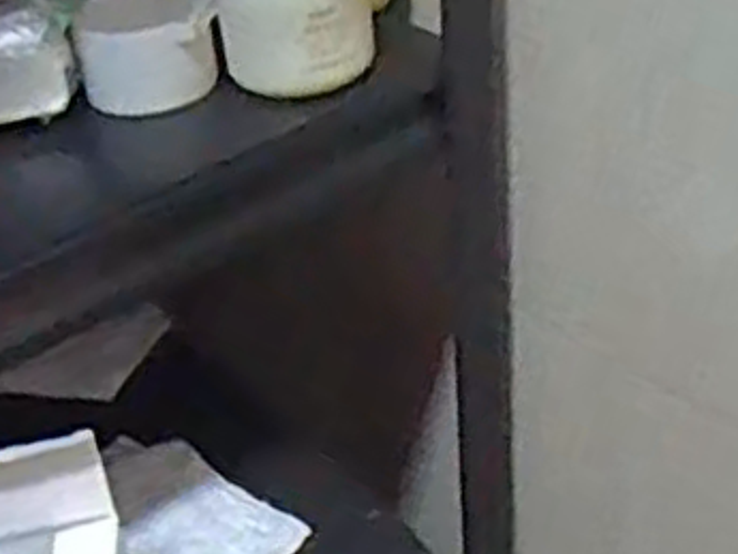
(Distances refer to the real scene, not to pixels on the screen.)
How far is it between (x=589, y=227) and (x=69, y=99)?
11.65 inches

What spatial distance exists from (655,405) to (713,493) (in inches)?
2.28

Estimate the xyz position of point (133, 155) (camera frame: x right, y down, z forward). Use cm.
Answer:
(-12.0, -6.2, 67.6)

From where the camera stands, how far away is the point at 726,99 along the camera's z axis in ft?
2.178

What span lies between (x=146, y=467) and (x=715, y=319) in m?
0.339

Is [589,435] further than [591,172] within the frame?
Yes

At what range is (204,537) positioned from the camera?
746 mm

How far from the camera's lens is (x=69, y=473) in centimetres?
62.2

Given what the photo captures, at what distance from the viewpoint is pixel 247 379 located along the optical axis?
31.45 inches

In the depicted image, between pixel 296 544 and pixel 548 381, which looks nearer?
pixel 296 544

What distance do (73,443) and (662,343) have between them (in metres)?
0.335

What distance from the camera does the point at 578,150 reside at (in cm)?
73.1

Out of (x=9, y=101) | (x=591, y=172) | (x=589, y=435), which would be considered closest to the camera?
(x=9, y=101)

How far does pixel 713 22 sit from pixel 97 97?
0.308 meters

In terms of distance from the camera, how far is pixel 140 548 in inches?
29.21

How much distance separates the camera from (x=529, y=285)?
2.627ft

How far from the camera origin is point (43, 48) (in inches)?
24.89

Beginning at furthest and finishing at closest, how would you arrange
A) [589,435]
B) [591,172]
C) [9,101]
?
1. [589,435]
2. [591,172]
3. [9,101]

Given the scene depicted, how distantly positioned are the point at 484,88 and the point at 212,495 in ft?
0.926

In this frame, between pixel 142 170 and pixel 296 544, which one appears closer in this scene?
pixel 142 170

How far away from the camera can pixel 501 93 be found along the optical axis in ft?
2.406

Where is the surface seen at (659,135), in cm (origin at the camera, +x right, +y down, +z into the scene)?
(15.2, -7.4, 69.7)

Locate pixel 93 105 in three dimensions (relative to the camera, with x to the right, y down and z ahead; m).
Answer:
(-0.140, -0.087, 0.670)
